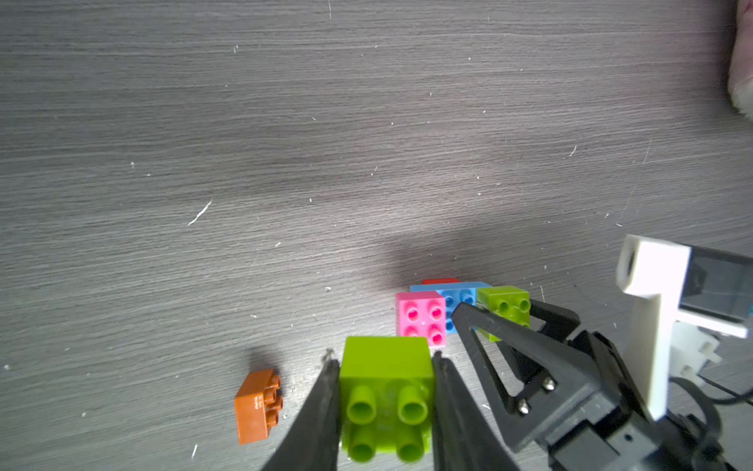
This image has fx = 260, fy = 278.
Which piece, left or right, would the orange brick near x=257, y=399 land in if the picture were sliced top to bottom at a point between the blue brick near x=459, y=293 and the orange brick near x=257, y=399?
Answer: Left
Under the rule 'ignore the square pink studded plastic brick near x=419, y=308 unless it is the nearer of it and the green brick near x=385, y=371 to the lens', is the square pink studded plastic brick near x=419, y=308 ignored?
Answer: Yes
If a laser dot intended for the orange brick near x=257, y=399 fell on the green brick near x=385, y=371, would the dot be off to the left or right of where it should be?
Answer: Right
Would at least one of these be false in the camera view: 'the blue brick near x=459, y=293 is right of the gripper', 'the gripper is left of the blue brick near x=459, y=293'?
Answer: No
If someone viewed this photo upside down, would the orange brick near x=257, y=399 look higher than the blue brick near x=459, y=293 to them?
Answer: Yes
